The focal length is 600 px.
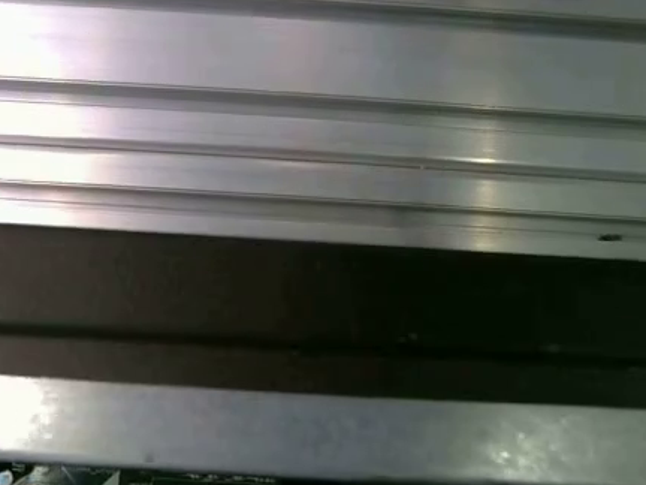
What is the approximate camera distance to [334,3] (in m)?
0.235

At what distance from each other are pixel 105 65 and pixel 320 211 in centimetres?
10.1

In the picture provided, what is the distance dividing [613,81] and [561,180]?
4.5cm

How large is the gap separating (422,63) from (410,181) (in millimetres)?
47

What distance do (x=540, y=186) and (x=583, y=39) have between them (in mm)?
61

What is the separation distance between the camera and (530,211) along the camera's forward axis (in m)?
0.237

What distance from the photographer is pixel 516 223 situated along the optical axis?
0.236 meters

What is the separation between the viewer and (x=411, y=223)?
0.233 meters

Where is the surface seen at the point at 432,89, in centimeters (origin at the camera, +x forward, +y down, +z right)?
(23.6, -6.0, 4.2)

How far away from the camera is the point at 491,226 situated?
0.772 feet

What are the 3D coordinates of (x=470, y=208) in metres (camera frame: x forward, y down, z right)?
(0.234, -0.013, 0.056)

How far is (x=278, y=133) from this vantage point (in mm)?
229

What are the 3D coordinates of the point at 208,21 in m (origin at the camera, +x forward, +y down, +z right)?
(0.230, -0.086, -0.045)

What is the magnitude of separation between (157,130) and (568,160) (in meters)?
0.160

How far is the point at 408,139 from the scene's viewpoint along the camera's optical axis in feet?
0.767

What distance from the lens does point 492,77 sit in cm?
23.8

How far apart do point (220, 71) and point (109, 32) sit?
0.151 ft

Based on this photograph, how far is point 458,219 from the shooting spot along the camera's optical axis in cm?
23.4
